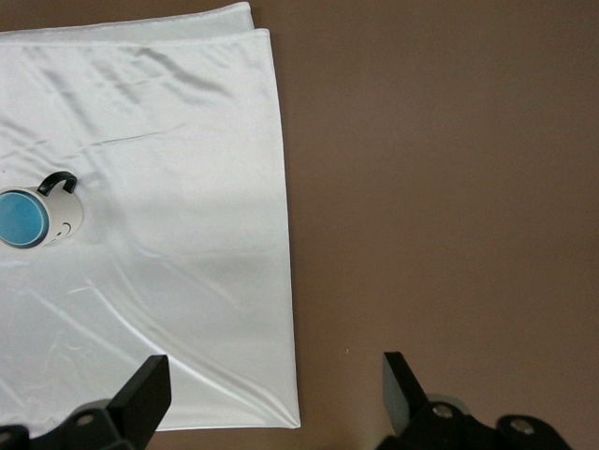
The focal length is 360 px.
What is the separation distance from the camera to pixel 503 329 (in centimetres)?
62.5

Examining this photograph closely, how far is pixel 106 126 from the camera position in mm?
570

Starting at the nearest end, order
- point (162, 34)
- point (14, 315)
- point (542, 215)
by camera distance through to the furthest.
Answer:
point (162, 34) → point (542, 215) → point (14, 315)

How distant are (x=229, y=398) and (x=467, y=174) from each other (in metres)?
0.57

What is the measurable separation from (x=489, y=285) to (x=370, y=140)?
1.046ft

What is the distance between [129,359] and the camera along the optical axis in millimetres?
650

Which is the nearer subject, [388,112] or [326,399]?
[388,112]

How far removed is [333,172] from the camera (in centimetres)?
57.9

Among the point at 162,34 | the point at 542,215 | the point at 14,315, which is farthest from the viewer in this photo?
the point at 14,315

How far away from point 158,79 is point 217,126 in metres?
0.11

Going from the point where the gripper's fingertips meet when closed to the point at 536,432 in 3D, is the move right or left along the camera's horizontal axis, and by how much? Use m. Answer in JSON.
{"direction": "right", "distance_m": 0.071}

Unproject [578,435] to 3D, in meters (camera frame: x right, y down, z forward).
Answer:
(0.509, 0.383, 0.662)

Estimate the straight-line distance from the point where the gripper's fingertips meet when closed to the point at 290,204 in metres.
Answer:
0.44

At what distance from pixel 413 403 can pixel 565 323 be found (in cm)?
66.9

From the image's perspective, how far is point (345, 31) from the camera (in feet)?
1.76

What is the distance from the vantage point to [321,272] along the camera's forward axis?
0.61m

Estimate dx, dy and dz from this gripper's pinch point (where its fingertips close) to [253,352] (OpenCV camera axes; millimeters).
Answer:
(-75, 162, 477)

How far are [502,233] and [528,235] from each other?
0.143 feet

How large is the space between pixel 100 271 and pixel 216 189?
0.823 ft

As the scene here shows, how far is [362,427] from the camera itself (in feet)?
2.20

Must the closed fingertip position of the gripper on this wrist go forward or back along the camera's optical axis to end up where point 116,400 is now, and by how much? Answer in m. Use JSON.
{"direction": "back", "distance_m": 0.049}

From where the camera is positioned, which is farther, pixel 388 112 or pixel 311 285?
pixel 311 285

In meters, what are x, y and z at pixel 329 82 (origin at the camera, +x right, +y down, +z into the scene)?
(0.043, -0.219, 0.553)

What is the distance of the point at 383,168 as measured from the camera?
0.58 metres

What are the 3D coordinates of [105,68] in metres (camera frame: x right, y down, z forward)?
(-0.303, -0.243, 0.553)

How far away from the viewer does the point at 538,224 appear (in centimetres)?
58.8

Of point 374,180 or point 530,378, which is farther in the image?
point 530,378
